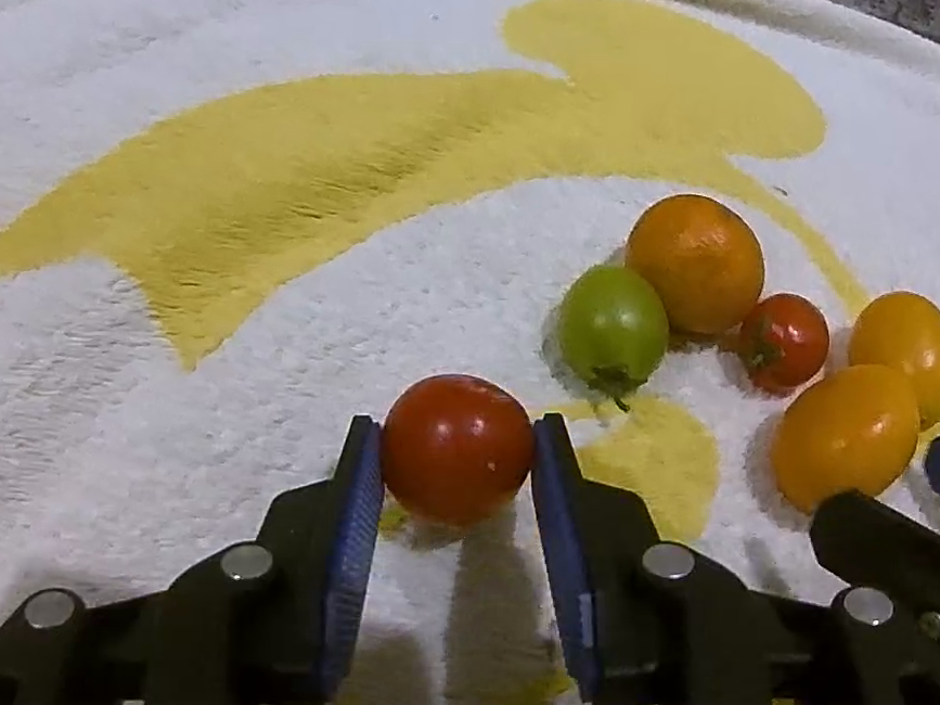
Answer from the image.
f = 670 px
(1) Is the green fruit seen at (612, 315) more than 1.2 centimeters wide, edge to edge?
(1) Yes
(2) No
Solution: 1
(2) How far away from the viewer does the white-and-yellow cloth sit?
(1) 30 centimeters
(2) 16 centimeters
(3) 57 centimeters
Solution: 2
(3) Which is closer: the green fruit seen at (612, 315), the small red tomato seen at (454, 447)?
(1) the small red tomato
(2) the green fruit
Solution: 1
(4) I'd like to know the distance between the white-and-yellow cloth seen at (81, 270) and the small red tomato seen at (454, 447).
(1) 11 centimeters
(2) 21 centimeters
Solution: 1
